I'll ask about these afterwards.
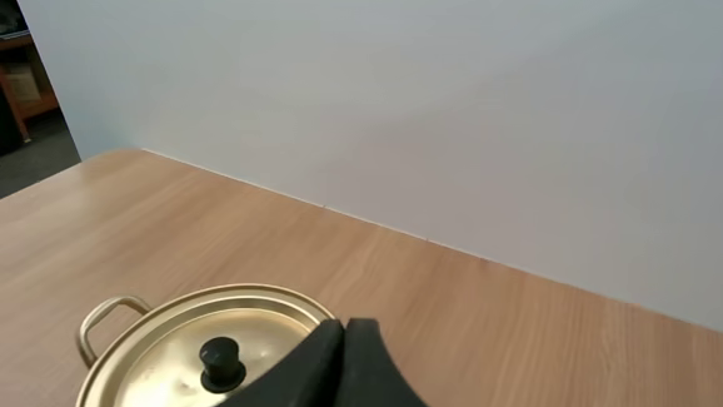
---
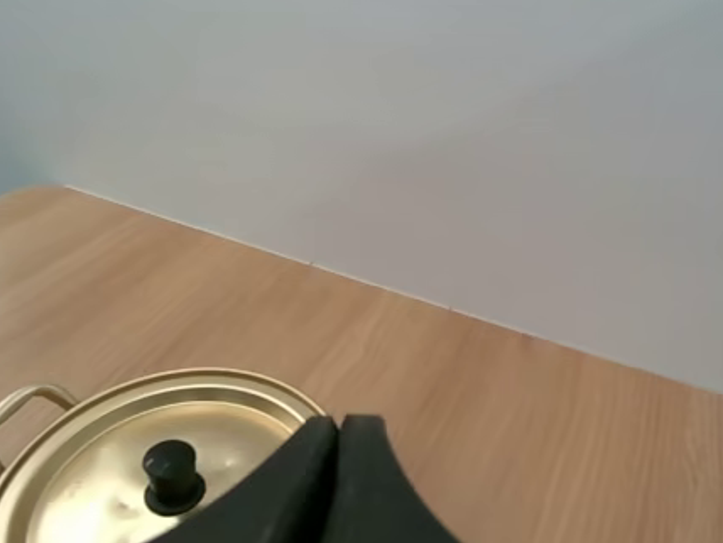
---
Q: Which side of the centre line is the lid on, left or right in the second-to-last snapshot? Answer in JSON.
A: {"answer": "left"}
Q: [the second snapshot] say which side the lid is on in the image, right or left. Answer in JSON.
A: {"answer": "left"}
